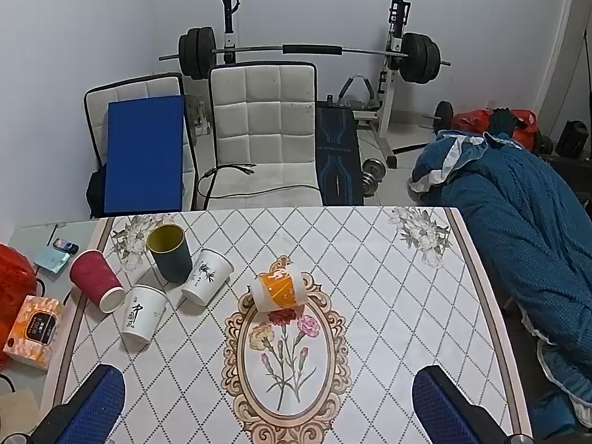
**Question:** The dark green cup at (169,252) — real length?
A) 4.8 in B) 39.5 in C) 9.7 in D) 19.6 in
**Answer:** A

**Question:** Which is closer: the blue quilted blanket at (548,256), the barbell rack?
A) the barbell rack B) the blue quilted blanket
**Answer:** B

**Question:** Quick check: the dark green cup at (169,252) wider than 5.1 in?
A) Yes B) No
**Answer:** B

**Question:** What's the distance between the dark green cup at (169,252) and the tablecloth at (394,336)?
A) 17.0 in B) 8.1 in
**Answer:** A

**Question:** camera to the orange-and-white cup at (279,291) distance pls
A) 167.1 in B) 44.4 in C) 86.1 in D) 22.9 in
**Answer:** D

**Question:** What is the Euclidean distance between the ornate oval flower medallion at (286,370) and the maroon ribbed cup at (95,280)?
A) 33.4 in B) 15.4 in
**Answer:** B

